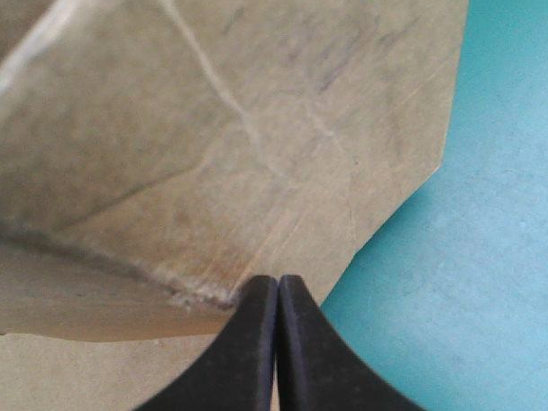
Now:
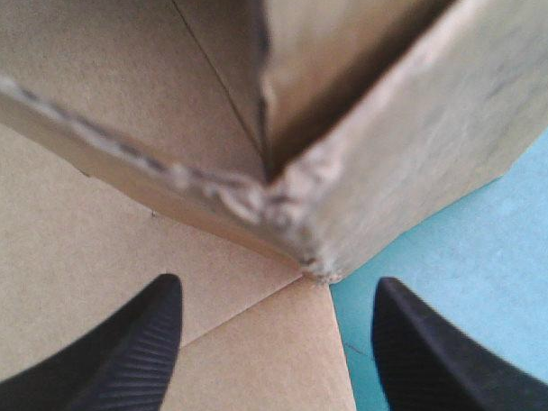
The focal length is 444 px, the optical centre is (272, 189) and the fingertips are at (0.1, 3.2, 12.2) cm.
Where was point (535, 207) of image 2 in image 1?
[468, 216]
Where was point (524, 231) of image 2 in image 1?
[461, 239]
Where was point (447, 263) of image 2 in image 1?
[397, 282]
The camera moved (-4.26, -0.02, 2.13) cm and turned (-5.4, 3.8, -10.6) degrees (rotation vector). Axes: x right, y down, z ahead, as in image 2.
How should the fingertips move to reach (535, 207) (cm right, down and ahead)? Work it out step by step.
In image 1: (468, 216)
Lens distortion: small
Corrected for the turn = (468, 216) rotated by (5.4, -3.8, 10.6) degrees = (429, 206)
Parallax in x = 429 - 535 = -106 px
Pixels from centre = 429 - 272 = 157 px
Depth = (focal length * move right - pixels from centre * move ahead) / parallax = (444 * (-4.26) - 157 * 2.13) / (-106) = (-1891.44 - 334.41) / (-106) = -2225.85 / (-106) = 21.0 cm
Right of the camera = (x - centre x) * depth / focal length = (535 - 272) * 21.0 / 444 = 12.4 cm
Down from the camera = (y - centre y) * depth / focal length = (207 - 189) * 21.0 / 444 = 0.9 cm
Offset = (right, down, depth) - fingertips = (12.4, 0.9, 21.0) - (0.1, 3.2, 12.2) = (12.3, -2.3, 8.8) cm
Between the fingers? no
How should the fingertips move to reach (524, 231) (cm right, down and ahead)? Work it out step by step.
In image 1: (461, 239)
Lens distortion: small
Corrected for the turn = (461, 239) rotated by (5.4, -3.8, 10.6) degrees = (418, 226)
Parallax in x = 418 - 524 = -106 px
Pixels from centre = 418 - 272 = 146 px
Depth = (focal length * move right - pixels from centre * move ahead) / parallax = (444 * (-4.26) - 146 * 2.13) / (-106) = (-1891.44 - 310.98) / (-106) = -2202.42 / (-106) = 20.8 cm
Right of the camera = (x - centre x) * depth / focal length = (524 - 272) * 20.8 / 444 = 11.8 cm
Down from the camera = (y - centre y) * depth / focal length = (231 - 189) * 20.8 / 444 = 2.0 cm
Offset = (right, down, depth) - fingertips = (11.8, 2.0, 20.8) - (0.1, 3.2, 12.2) = (11.7, -1.2, 8.6) cm
Between the fingers? no
